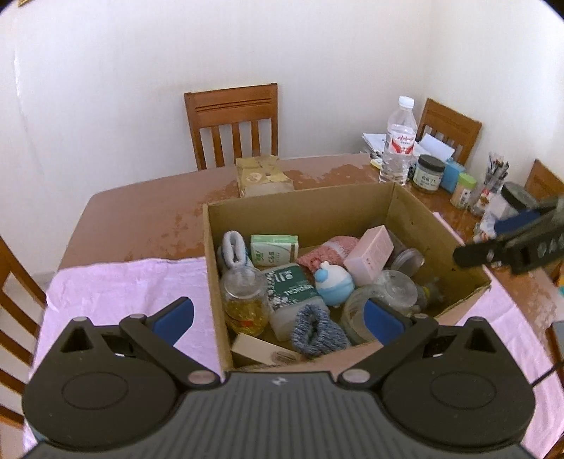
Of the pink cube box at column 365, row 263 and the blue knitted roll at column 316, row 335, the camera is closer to the blue knitted roll.
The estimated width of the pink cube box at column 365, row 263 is 0.043 meters.
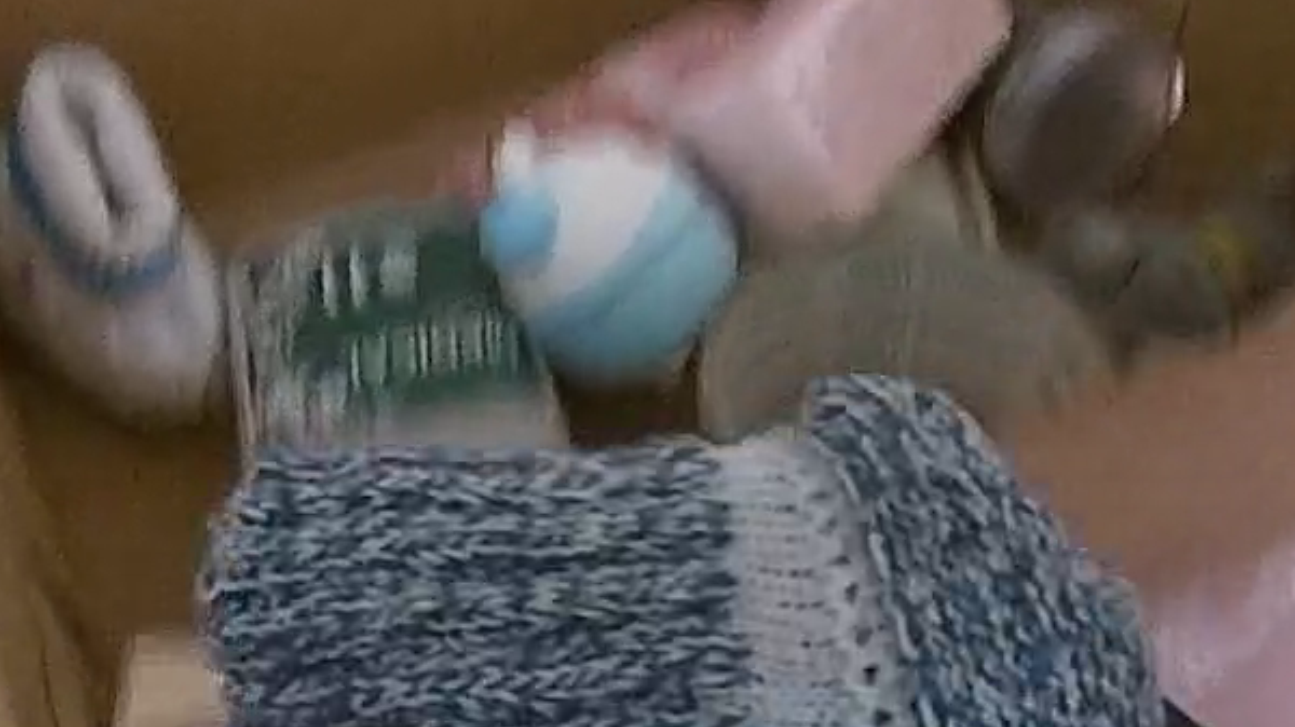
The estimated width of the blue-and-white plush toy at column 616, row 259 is 0.049 meters.
